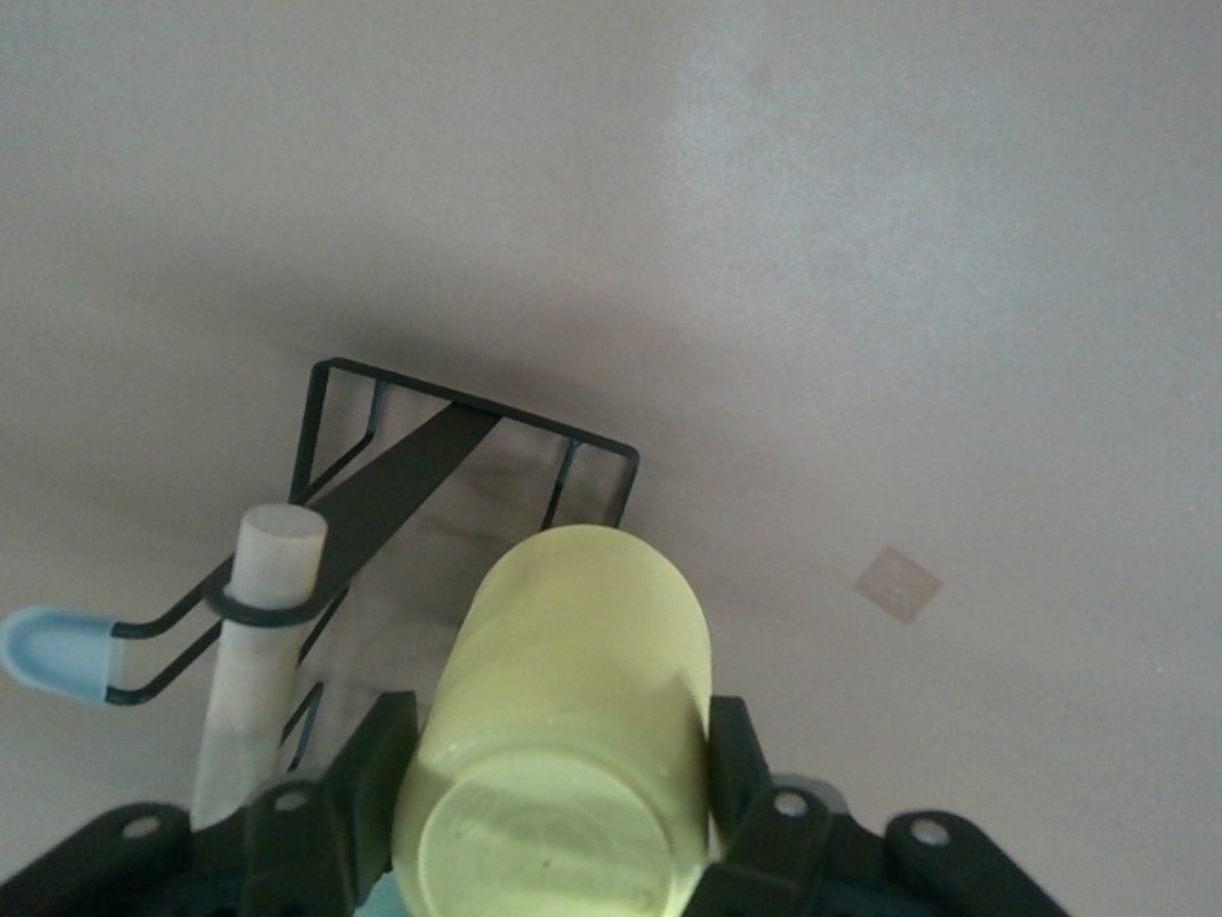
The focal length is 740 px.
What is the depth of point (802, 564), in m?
0.303
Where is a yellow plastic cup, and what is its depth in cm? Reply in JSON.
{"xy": [554, 797], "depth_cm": 11.7}
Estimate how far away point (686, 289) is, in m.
0.277
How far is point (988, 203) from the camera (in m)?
0.263
